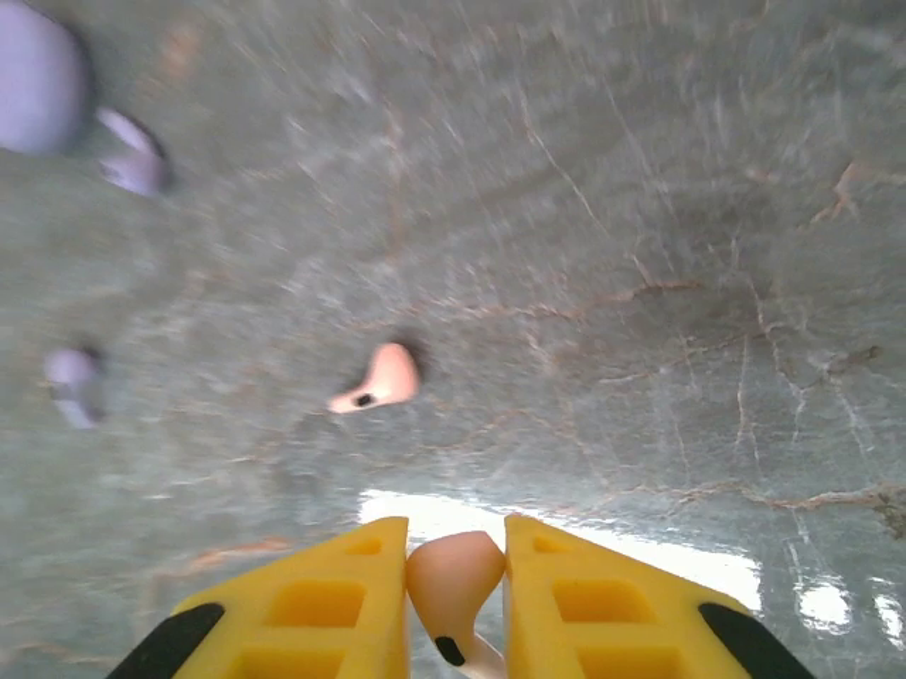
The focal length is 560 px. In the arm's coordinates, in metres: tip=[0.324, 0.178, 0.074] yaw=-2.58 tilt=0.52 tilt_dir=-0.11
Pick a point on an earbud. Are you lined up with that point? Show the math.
Earbud: at (453, 567)
Spot straight below the gripper: (460, 542)
Gap right in the picture ≈ 0.003 m
Gap up in the picture ≈ 0.001 m
Picture right, in the arm's axes = (cos(yaw), sin(yaw)) = (cos(-2.58), sin(-2.58)) = (-0.846, -0.533)
Picture up, in the arm's axes = (-sin(yaw), cos(yaw)) = (0.533, -0.846)
Move = gap right × picture right + gap up × picture up = 0.003 × (-0.846, -0.533) + 0.001 × (0.533, -0.846) = (-0.002, -0.002) m
Target = tip + move = (0.324, 0.178) + (-0.002, -0.002) = (0.322, 0.176) m
Distance to move = √((-0.002)² + (-0.002)²) = 0.003 m
Lined up (within 0.02 m)? 0.003 < 0.02, so yes
